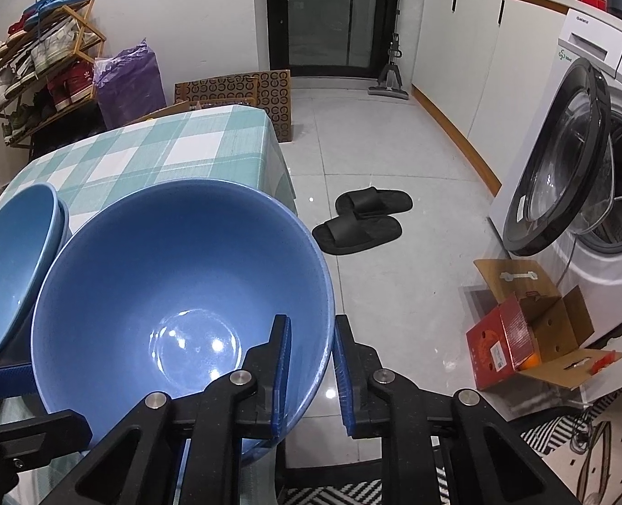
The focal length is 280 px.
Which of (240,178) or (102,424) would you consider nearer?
(102,424)

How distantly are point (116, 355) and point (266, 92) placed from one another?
111.1cm

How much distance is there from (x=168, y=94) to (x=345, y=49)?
3.704 ft

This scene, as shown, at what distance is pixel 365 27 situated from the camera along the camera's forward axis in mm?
1299

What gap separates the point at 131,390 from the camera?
0.135 m

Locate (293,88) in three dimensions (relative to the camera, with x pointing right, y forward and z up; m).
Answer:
(-0.115, 1.612, 1.078)

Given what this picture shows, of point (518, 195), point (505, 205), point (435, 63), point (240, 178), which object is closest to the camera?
point (240, 178)

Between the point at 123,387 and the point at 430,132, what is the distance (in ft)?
5.115

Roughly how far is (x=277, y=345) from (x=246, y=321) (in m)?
0.085

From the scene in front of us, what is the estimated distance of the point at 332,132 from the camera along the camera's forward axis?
123.2 centimetres

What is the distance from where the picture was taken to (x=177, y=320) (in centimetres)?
17.9

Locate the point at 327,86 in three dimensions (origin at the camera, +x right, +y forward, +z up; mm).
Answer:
(112, 1604, 1092)

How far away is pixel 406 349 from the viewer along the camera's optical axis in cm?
62.7

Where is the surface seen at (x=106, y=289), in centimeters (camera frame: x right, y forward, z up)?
(-14.0, 15.3, -2.5)

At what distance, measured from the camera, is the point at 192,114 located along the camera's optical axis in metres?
0.427

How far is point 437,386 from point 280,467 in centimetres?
40.4

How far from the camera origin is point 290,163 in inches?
42.20

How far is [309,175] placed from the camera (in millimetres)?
1021

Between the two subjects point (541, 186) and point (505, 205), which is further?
point (505, 205)

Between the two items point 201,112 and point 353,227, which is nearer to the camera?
point 201,112

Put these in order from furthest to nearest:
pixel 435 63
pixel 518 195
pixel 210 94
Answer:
pixel 435 63, pixel 210 94, pixel 518 195

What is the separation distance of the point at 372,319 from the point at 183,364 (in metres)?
0.574

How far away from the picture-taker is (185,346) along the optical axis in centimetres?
17.0
